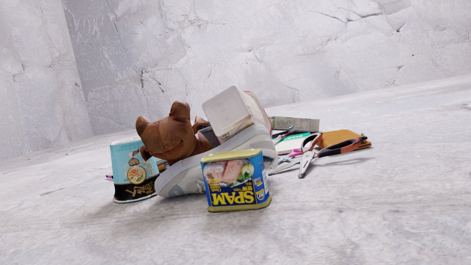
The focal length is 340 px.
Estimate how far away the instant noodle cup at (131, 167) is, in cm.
71.2
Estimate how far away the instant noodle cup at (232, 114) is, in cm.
67.4
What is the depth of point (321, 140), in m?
0.708
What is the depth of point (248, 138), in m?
0.585
